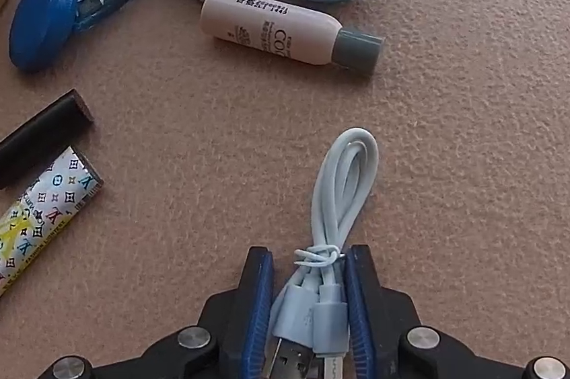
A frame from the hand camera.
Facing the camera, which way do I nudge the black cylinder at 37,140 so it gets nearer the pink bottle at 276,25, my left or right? Left
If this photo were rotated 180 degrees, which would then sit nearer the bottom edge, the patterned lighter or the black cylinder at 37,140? The black cylinder
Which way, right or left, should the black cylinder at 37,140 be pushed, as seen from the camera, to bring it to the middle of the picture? Right
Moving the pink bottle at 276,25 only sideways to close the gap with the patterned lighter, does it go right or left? Left
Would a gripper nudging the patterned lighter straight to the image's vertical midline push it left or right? Right
